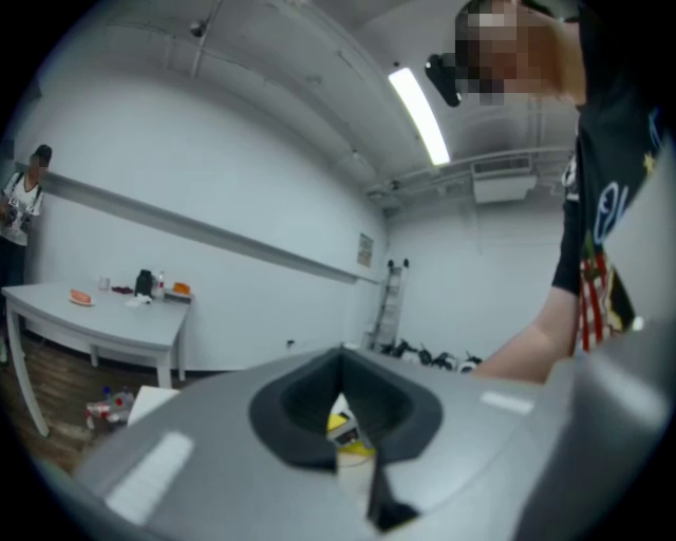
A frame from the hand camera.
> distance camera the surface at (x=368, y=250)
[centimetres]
284.7 cm or so.
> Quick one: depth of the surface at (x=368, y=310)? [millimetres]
I'd say 2913 mm.
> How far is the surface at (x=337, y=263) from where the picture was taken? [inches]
Roughly 90.3 in from the viewpoint.
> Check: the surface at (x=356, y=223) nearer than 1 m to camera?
no
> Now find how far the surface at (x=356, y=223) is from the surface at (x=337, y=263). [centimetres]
About 81.4 cm apart.
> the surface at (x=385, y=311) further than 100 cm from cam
yes
